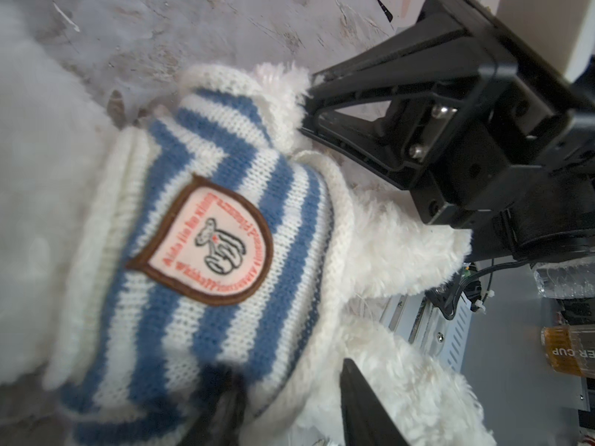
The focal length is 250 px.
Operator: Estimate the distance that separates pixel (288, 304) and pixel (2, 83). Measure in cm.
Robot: 10.1 centimetres.
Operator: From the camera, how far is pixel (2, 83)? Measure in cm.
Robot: 7.0 centimetres.
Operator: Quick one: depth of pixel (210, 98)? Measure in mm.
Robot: 97 millimetres.
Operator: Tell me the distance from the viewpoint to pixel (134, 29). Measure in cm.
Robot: 18.1 centimetres.
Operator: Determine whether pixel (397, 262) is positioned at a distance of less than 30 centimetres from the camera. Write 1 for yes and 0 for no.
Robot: 1
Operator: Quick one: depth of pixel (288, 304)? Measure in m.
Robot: 0.082 metres.
